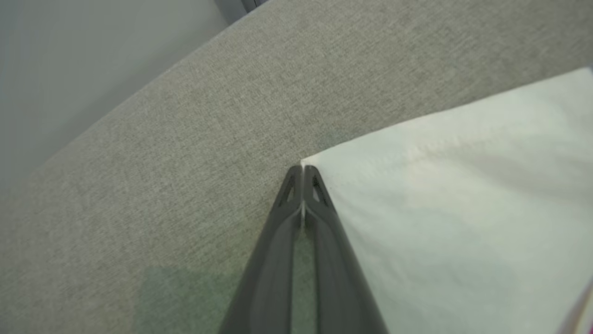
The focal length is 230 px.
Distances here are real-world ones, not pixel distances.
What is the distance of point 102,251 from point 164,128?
0.212ft

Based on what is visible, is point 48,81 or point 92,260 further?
point 48,81

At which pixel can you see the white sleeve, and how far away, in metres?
(440, 208), 0.085 metres

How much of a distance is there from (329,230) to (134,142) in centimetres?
10.6

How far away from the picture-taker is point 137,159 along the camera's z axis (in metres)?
0.11

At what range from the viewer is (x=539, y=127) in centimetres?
8.5

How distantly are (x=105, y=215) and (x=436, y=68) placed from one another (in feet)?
0.55

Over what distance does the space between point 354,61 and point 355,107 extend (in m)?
0.02

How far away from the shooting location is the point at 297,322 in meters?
0.08

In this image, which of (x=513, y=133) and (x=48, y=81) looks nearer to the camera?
(x=513, y=133)

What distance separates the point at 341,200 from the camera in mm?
92

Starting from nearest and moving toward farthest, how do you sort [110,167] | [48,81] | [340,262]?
[340,262] → [110,167] → [48,81]

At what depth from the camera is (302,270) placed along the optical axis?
0.289 feet

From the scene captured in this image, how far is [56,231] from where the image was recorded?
10.8 cm

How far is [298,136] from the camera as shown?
0.328 ft

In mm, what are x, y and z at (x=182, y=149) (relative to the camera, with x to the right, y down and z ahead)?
(-54, -5, 107)

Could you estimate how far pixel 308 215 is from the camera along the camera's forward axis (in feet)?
0.26

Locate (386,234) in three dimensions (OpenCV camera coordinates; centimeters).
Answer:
(3.4, 2.9, 8.5)
